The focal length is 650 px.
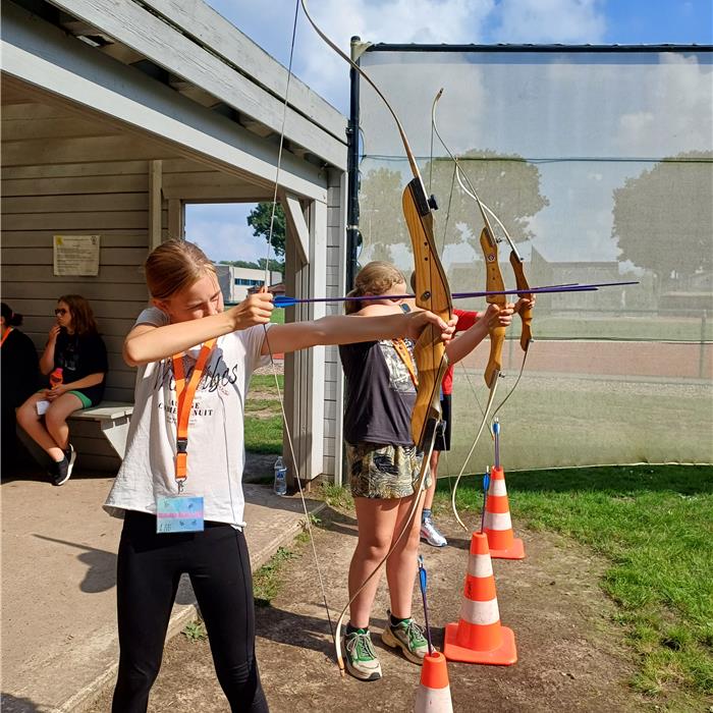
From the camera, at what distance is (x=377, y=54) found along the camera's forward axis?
4.38 m

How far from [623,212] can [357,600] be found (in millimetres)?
3370

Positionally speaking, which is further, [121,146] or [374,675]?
[121,146]

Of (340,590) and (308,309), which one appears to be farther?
(308,309)

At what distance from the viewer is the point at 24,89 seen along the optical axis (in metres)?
2.20

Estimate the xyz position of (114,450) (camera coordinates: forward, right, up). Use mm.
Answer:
(4938, -1826, -711)

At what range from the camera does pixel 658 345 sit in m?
4.60

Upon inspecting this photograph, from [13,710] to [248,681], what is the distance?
0.98 meters

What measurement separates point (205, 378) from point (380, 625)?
175 centimetres

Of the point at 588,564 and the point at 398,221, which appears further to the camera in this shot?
the point at 398,221

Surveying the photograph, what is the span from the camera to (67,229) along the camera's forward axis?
17.0ft

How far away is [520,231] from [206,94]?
2391mm

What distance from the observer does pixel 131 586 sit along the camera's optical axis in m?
1.52

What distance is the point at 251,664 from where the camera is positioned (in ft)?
5.32

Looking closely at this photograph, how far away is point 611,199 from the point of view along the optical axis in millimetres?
4520

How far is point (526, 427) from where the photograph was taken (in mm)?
4637

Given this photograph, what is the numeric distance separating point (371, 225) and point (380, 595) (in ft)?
8.09

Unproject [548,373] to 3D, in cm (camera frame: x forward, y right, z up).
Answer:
(456, 134, -12)

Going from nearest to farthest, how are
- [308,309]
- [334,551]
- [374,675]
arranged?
[374,675] → [334,551] → [308,309]

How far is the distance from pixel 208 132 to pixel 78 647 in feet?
7.45

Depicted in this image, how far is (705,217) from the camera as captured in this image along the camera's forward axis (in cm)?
454

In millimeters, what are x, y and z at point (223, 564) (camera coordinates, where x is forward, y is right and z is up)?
(1571, -319, -500)

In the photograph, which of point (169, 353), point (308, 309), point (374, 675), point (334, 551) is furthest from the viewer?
point (308, 309)
